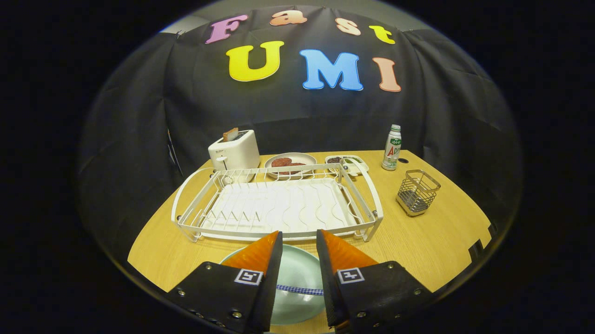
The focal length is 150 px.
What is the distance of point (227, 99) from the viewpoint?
0.656m

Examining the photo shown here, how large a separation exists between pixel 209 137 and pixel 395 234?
96.9cm

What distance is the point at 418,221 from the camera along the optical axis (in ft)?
0.923

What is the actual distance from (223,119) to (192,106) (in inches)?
9.79

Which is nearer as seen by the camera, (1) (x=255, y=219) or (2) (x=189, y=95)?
(1) (x=255, y=219)

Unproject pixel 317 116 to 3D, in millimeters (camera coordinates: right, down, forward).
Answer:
(84, -350, 769)

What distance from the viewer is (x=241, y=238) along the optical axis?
0.924ft

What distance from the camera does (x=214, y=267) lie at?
0.062 m

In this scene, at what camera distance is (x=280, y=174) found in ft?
1.660

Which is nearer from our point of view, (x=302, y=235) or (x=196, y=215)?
(x=302, y=235)

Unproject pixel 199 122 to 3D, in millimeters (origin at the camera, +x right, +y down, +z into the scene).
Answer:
(-595, -335, 691)

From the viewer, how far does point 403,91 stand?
0.690 metres

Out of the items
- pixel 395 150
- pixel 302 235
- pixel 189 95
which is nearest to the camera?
pixel 302 235

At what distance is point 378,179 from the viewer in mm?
500

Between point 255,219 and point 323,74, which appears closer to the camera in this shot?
point 255,219

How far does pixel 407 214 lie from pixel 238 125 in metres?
0.860

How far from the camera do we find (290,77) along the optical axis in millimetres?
644

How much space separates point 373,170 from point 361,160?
75 millimetres

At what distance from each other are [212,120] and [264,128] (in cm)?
31.9

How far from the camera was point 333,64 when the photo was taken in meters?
0.616

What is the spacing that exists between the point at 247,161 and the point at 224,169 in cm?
8.3

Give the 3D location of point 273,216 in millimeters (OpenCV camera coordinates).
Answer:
(-69, 122, 350)

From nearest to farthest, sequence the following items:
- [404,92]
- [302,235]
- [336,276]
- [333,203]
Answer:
[336,276], [302,235], [333,203], [404,92]
